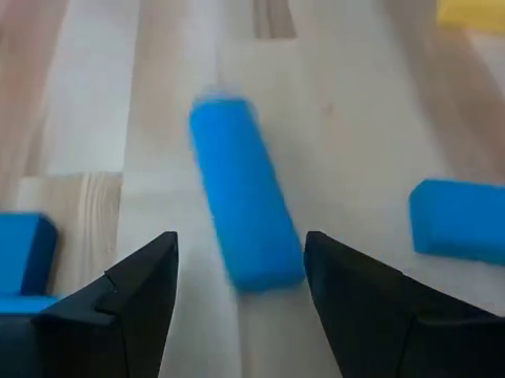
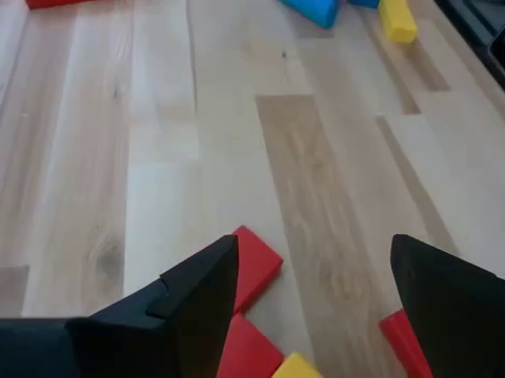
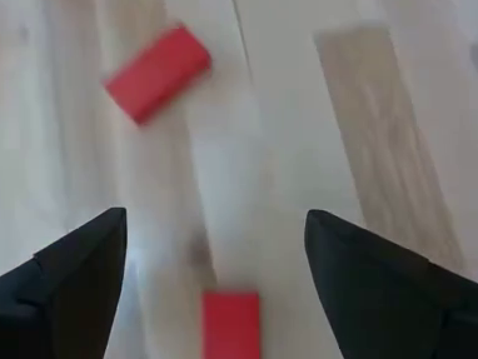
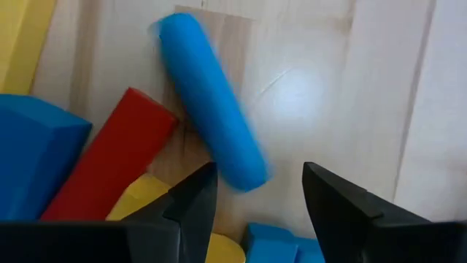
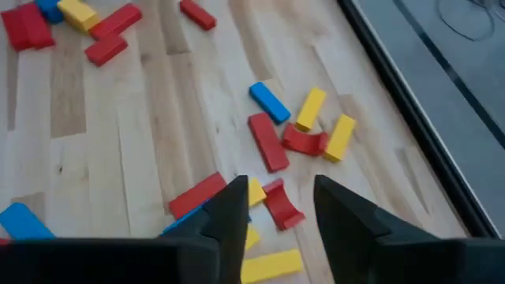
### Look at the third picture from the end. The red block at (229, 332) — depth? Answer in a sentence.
That's 20.4 centimeters.

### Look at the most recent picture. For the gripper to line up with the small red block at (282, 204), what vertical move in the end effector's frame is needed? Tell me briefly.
Estimate: 14.2 centimeters down.

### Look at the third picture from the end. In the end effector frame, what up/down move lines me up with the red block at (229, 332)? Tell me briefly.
Just 9.7 centimeters down.

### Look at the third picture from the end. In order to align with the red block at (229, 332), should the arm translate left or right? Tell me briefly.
Right, no doubt.

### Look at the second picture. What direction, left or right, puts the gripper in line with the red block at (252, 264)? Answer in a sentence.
That's left.

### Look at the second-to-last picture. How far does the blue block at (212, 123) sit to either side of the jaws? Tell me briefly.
Approximately 2.1 centimeters left.

